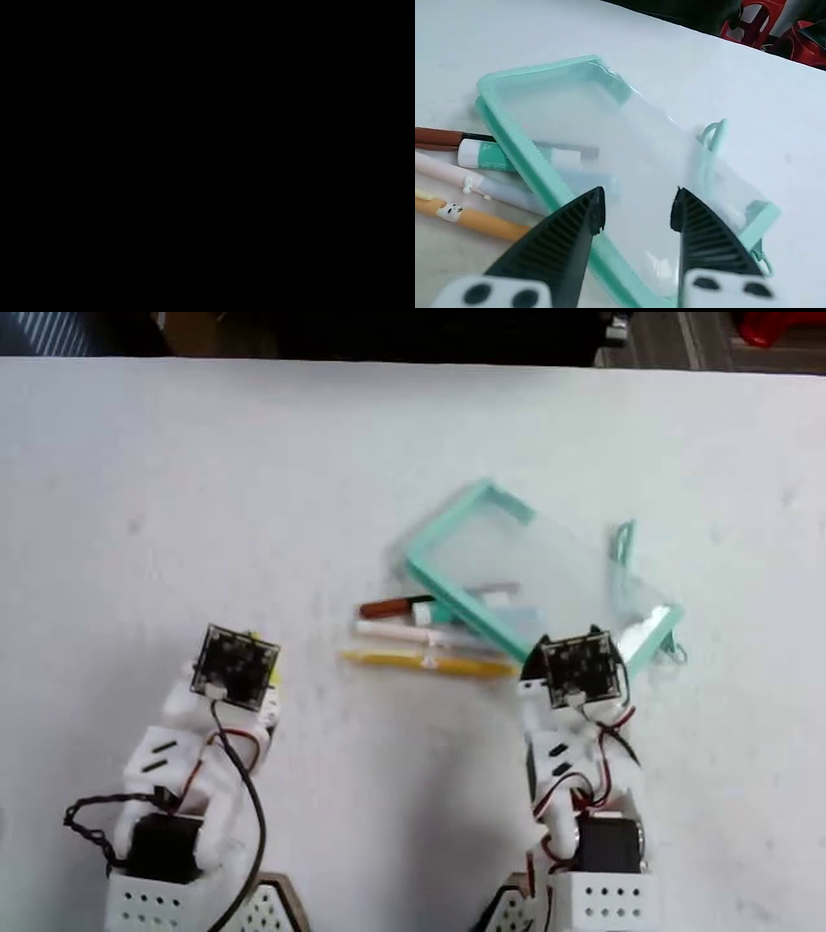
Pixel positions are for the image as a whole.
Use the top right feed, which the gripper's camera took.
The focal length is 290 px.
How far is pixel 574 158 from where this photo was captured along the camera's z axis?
0.22 metres

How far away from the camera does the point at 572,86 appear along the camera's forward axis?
0.26m

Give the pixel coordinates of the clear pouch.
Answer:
[627,128]

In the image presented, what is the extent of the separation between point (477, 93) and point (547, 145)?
7.9cm

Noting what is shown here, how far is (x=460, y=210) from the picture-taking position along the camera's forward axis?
17.8cm

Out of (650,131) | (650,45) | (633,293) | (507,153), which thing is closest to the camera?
(633,293)

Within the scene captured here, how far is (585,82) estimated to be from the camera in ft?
0.86

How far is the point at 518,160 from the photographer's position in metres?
0.18

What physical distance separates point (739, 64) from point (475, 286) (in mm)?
390

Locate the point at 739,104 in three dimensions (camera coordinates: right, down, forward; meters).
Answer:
(0.126, -0.055, 0.326)

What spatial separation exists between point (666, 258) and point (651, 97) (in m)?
0.16

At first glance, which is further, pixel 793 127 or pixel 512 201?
pixel 793 127

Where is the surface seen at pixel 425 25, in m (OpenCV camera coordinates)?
(-0.197, -0.125, 0.280)

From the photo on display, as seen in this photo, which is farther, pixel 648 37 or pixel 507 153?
pixel 648 37

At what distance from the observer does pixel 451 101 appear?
0.23 meters

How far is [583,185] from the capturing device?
207mm

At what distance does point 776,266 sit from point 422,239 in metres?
0.24

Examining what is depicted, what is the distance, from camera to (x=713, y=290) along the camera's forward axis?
0.241 feet
